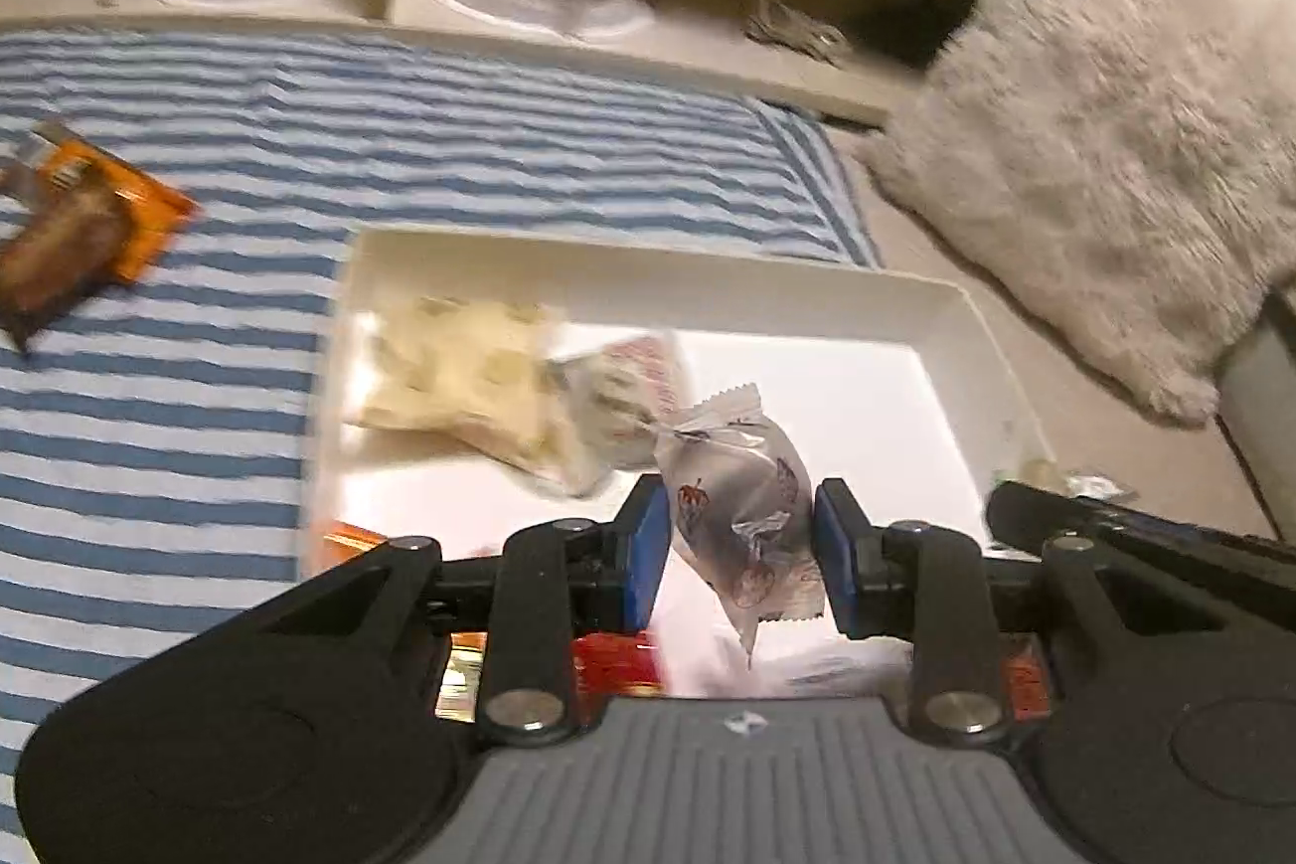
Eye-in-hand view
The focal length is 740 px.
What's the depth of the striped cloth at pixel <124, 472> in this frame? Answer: Around 20.5 cm
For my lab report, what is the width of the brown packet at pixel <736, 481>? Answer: Around 2.9 cm
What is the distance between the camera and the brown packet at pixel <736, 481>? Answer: Around 13.8 cm
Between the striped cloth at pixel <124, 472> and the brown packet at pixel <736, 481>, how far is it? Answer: Around 24.5 cm
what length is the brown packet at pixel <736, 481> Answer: Around 4.7 cm
